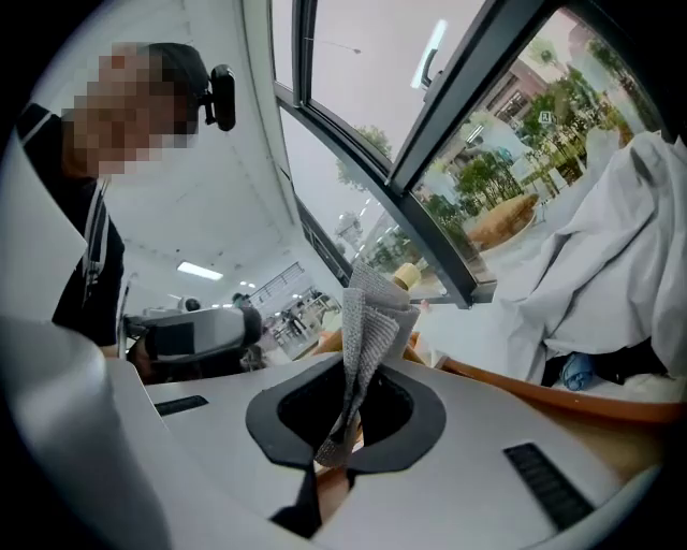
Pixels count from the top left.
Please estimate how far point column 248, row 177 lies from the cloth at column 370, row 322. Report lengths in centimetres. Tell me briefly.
Approximately 282 centimetres.
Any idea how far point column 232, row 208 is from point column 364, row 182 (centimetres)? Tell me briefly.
Roughly 255 centimetres.
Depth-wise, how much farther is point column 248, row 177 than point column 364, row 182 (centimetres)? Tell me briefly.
Roughly 126 centimetres farther from the camera.
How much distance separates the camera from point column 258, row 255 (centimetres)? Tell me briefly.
379 centimetres, roughly.
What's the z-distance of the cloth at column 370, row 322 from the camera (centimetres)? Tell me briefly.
Around 9 centimetres.
